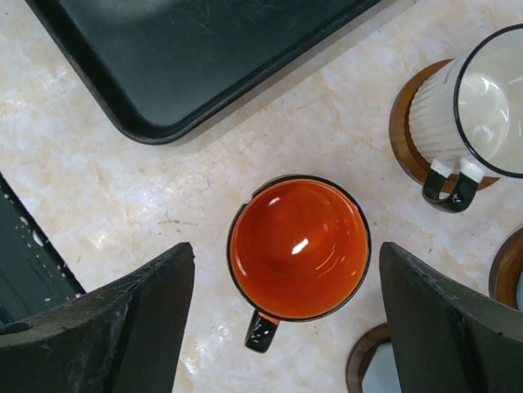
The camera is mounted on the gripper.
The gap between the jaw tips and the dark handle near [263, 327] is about 12.6 cm.
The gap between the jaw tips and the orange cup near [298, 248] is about 18.2 cm.
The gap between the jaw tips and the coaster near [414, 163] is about 20.7 cm.
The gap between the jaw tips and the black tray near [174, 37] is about 24.5 cm.
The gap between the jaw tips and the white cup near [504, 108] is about 26.3 cm.
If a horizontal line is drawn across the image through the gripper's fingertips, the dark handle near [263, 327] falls below it.
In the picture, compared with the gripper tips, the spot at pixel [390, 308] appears lower.
